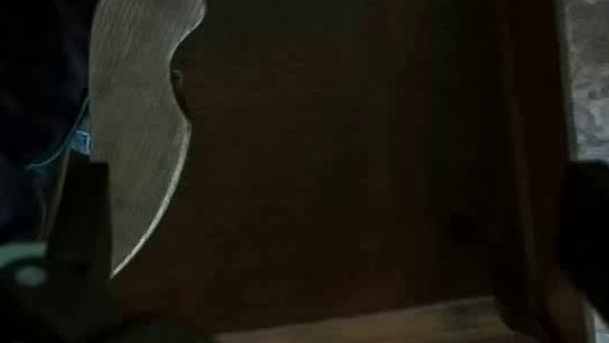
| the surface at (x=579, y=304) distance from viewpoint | 0.711 metres |
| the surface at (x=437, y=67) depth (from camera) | 1.184 metres |
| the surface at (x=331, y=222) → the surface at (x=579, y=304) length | 0.563 metres |
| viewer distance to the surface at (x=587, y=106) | 0.633 metres |
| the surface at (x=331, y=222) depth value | 1.244 metres |
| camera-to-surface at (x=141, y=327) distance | 0.096 metres |
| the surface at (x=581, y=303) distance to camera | 0.711 metres |
